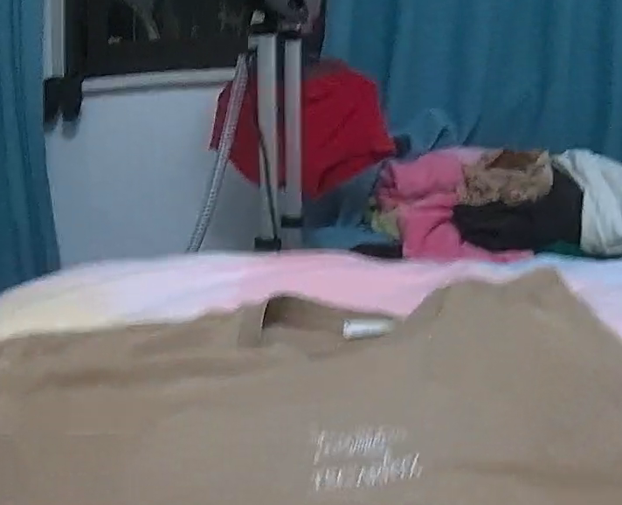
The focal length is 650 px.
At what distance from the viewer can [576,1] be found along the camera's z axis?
5.278 feet

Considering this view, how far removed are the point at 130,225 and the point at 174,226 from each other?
0.125 m

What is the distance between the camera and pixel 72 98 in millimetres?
1687

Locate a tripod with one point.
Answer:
(275,109)

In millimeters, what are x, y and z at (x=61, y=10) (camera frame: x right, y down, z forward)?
(-711, -715, 1709)

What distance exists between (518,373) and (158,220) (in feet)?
4.864

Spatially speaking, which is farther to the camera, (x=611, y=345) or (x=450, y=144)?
(x=450, y=144)

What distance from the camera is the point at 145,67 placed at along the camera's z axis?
1.768 m

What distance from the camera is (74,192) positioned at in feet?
5.778

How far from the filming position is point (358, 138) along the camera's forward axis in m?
1.377

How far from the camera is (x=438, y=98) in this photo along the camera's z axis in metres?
1.652

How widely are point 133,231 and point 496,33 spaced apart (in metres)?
1.113

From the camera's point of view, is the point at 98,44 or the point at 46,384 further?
the point at 98,44

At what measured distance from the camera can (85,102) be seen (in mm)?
1708

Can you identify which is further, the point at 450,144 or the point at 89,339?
the point at 450,144

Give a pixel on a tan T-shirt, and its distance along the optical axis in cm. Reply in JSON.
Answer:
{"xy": [301, 441], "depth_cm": 36.5}

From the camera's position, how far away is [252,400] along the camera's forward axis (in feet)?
1.320

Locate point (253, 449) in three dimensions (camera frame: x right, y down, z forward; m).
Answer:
(-0.033, 0.110, 0.359)

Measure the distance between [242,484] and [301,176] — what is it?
111.8 cm
